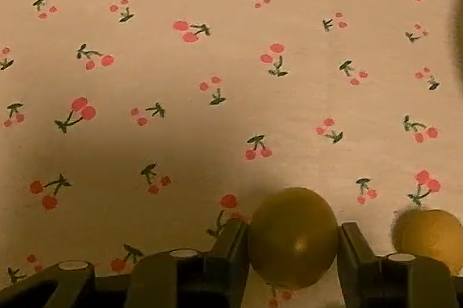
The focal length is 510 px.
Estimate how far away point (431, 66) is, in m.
0.256
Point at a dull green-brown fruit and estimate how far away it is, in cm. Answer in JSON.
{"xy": [293, 226], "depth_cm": 14.6}
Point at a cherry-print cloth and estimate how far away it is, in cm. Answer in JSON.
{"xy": [183, 31], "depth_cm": 23.5}
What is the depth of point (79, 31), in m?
0.223
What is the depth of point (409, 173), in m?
0.222
